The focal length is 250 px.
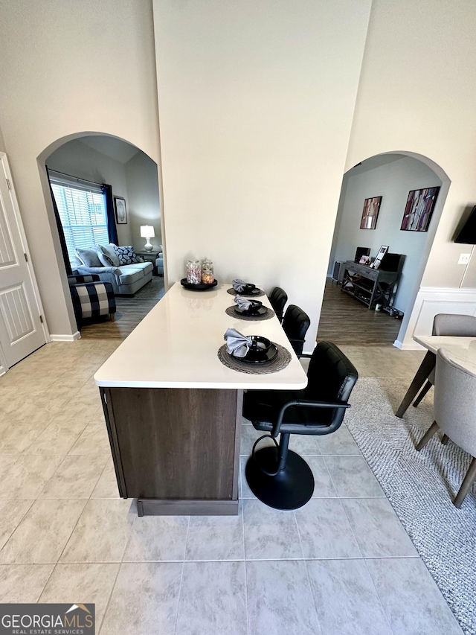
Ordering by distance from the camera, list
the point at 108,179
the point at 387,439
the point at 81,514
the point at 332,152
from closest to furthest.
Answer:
the point at 81,514
the point at 387,439
the point at 332,152
the point at 108,179

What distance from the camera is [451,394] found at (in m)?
1.32

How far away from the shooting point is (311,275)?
2.73 m

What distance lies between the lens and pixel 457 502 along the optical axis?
4.61ft

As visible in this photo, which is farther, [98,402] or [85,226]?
[85,226]

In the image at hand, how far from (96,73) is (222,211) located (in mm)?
1622

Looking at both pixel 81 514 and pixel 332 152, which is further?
pixel 332 152

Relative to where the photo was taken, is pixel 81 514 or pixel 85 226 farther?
pixel 85 226

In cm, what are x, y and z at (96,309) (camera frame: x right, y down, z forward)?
(-201, -12, 360)

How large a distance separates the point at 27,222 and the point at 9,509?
8.68 ft

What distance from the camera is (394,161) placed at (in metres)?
4.91

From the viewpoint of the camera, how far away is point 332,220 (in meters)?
2.52

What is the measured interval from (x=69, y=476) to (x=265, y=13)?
3636 millimetres

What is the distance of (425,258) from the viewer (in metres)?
2.98

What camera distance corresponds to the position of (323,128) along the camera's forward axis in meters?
2.28

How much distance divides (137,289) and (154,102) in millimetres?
3462

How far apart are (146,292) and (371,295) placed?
447 cm

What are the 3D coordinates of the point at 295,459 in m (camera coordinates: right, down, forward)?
(0.38, 0.93, 1.66)

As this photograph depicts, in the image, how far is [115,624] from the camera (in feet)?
3.14

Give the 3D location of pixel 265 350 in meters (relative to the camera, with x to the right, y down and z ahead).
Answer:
(0.13, 0.16, 1.20)

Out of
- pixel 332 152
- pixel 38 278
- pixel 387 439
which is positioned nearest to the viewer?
pixel 387 439

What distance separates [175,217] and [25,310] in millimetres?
1939

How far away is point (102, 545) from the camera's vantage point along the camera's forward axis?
1.19 m
